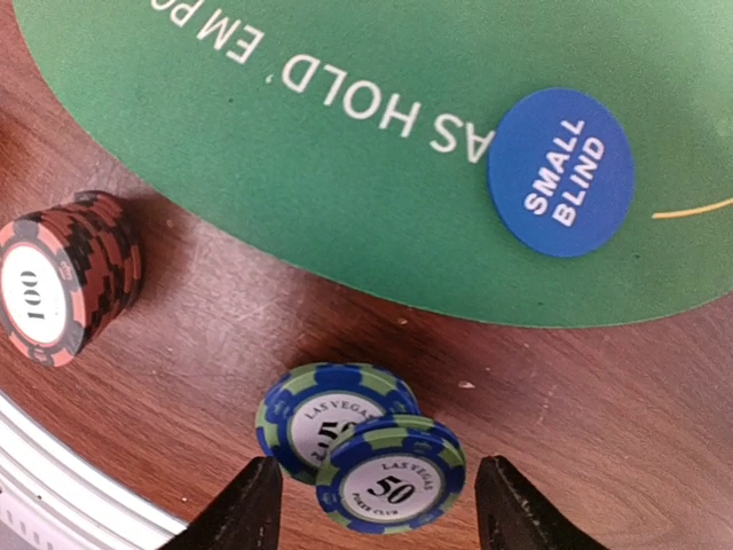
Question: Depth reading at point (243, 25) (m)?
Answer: about 0.089 m

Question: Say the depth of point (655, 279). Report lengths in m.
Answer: about 0.108 m

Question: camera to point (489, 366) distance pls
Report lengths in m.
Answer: about 0.116 m

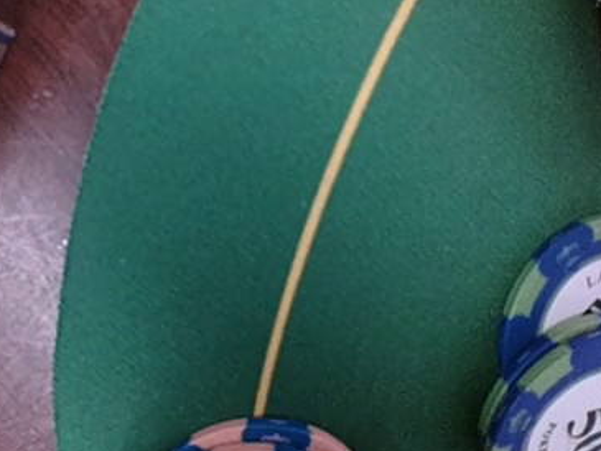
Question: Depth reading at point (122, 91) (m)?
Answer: about 0.077 m

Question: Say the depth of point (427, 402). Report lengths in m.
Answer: about 0.093 m

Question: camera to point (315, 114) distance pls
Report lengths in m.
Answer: about 0.080 m

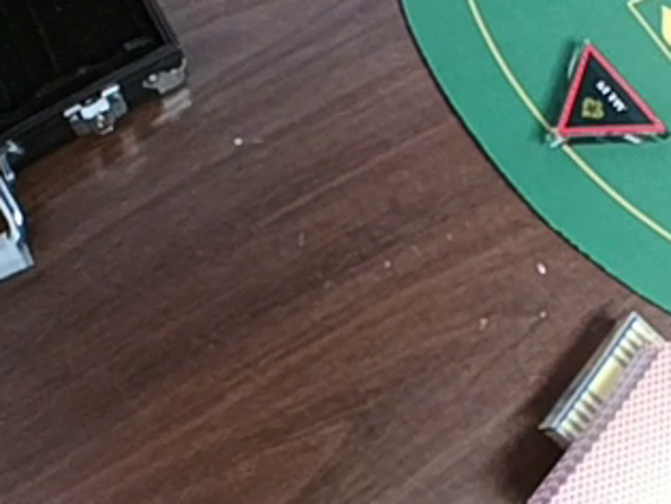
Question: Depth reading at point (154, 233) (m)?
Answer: about 0.319 m

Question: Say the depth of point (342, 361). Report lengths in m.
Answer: about 0.305 m

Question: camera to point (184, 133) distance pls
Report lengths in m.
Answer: about 0.335 m

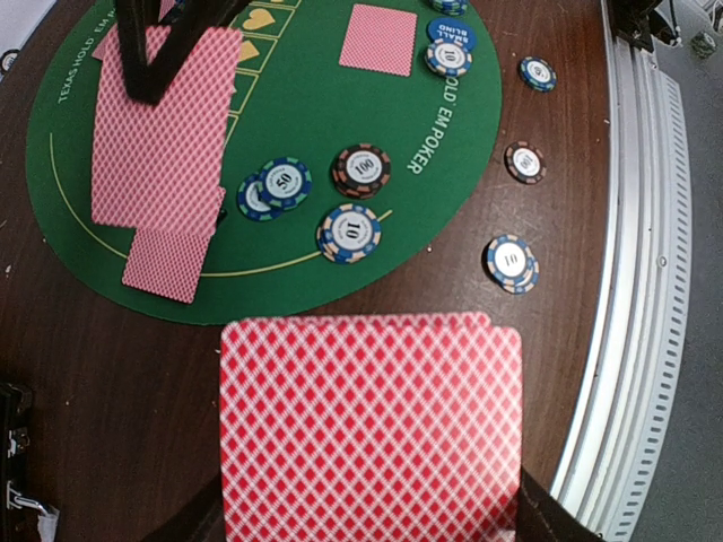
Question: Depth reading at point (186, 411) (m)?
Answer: about 0.249 m

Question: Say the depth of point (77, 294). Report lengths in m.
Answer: about 0.250 m

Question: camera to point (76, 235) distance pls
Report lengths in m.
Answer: about 0.254 m

